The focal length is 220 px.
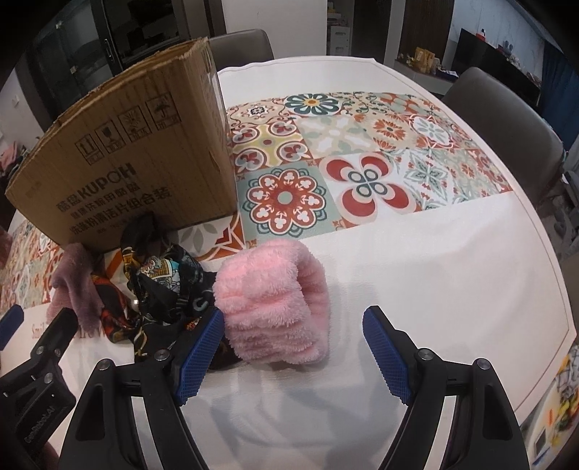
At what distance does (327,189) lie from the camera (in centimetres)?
22.5

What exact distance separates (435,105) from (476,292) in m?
0.419

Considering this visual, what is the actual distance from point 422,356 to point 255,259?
90mm

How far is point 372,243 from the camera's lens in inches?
7.67

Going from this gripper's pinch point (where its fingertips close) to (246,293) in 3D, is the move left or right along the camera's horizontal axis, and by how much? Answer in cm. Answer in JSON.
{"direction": "left", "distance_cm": 2.5}

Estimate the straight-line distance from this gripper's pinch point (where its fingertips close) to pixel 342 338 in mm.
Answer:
57

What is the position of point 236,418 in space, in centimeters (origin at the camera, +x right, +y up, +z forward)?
(-4.3, -12.9, 13.0)

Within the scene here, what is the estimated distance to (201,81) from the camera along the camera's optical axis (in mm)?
106

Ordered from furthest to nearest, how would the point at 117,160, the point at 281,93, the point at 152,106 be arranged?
the point at 281,93 → the point at 117,160 → the point at 152,106

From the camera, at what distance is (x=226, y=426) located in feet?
0.416

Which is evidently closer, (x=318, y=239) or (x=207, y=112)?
(x=207, y=112)

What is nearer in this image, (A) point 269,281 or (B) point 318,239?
(A) point 269,281

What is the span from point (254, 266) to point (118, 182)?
0.134 m

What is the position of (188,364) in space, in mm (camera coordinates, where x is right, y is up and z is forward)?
(-39, -44, 70)

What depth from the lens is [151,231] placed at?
0.524ft

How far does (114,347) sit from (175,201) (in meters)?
0.159

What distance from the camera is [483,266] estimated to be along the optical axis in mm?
178

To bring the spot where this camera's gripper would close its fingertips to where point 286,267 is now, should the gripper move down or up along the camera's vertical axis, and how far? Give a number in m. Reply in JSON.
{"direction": "up", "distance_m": 0.028}

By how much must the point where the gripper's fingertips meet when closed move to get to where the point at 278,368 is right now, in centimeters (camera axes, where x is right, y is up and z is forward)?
(-1.2, -5.3, 2.1)

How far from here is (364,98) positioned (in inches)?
13.08

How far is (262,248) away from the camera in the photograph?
11.6cm

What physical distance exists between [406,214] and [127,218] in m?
0.275

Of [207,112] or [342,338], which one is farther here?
[342,338]

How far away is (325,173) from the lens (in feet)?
0.773

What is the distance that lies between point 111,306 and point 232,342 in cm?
13.3

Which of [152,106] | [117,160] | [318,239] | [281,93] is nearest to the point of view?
[152,106]

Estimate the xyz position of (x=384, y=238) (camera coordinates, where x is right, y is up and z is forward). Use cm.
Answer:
(8.5, 1.1, 19.7)
